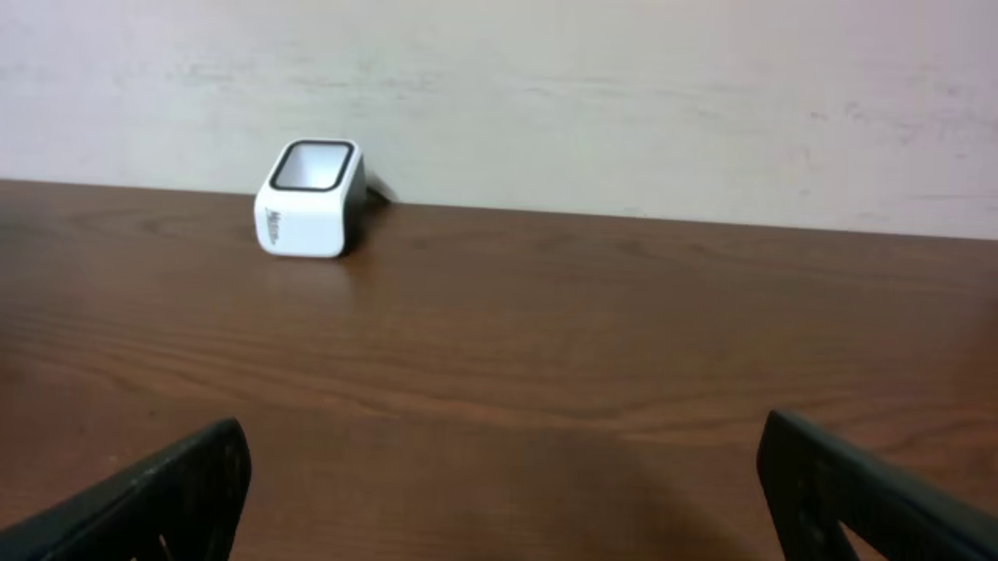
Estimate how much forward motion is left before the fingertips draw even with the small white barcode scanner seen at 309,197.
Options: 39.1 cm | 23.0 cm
39.1 cm
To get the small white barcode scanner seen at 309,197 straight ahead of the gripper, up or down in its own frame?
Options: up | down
down
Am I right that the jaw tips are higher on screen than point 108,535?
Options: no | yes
yes
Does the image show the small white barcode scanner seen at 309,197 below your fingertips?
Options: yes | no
no
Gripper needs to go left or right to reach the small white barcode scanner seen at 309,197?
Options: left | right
left
